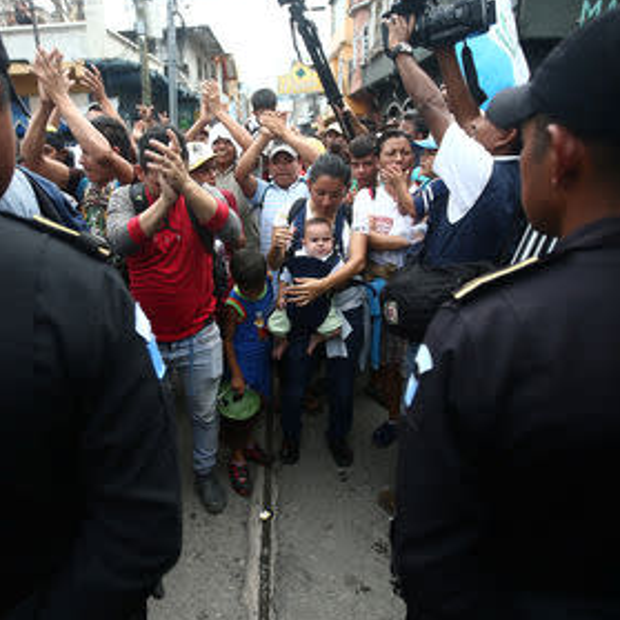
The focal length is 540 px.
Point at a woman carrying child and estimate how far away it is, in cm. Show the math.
Location: (343, 301)
Edges: (327, 154), (336, 463)
Size in the image = √((336 - 327)² + (463 - 154)²) = 309 px
Actual size ≈ 147.0 cm
Distance = focal length · actual size / size in the image = 540 · 147.0 / 309 = 256.9 cm
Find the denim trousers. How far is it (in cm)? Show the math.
Location: (196, 387)
Edges: (192, 336), (207, 472)
Size in the image = √((207 - 192)² + (472 - 336)²) = 137 px
Actual size ≈ 59.5 cm
Distance = focal length · actual size / size in the image = 540 · 59.5 / 137 = 234.5 cm
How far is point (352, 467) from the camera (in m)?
2.700
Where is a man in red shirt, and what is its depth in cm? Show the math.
Location: (178, 281)
Edges: (156, 125), (214, 512)
Size in the image = √((214 - 156)² + (512 - 125)²) = 391 px
Actual size ≈ 162.5 cm
Distance = focal length · actual size / size in the image = 540 · 162.5 / 391 = 224.4 cm
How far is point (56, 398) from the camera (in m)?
1.024
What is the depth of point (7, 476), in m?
1.022
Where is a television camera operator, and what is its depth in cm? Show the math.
Location: (461, 154)
Edges: (416, 14), (494, 263)
Size in the image = √((494 - 416)² + (263 - 14)²) = 261 px
Actual size ≈ 89.9 cm
Distance = focal length · actual size / size in the image = 540 · 89.9 / 261 = 186.0 cm
